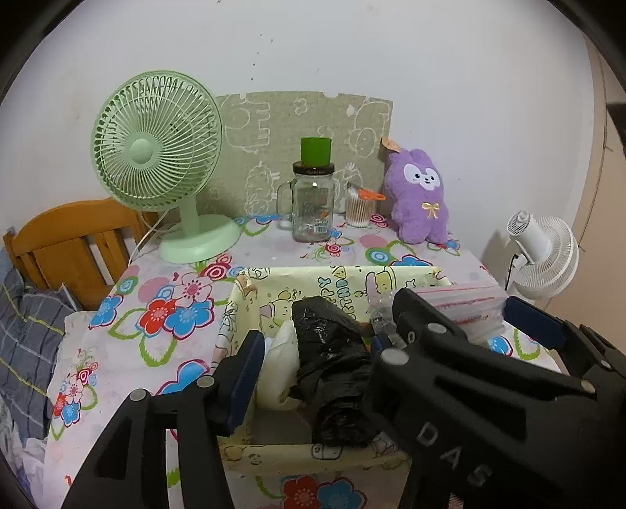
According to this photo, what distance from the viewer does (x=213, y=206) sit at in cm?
51.2

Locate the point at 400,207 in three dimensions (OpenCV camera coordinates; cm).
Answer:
(16.8, -13.2, 44.9)

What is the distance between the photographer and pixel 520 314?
11.5cm

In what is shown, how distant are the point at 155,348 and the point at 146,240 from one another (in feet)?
1.134

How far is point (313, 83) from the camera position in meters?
0.379

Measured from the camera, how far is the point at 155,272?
352mm

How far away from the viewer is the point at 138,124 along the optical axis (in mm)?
199

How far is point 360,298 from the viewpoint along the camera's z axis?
225 millimetres

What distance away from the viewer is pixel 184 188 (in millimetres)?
293

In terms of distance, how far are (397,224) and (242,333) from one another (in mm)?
396

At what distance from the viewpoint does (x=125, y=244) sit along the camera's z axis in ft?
1.684

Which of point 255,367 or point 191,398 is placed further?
point 255,367

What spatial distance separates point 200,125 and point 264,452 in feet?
1.100

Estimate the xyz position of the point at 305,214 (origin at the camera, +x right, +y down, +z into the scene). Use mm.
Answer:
(-18, -100, 405)

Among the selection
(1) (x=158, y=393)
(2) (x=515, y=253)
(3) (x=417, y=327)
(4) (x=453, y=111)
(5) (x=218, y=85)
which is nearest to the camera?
(3) (x=417, y=327)

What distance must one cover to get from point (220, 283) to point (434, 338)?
32.7 cm

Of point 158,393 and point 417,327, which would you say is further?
point 158,393

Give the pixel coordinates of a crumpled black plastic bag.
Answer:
[331, 364]
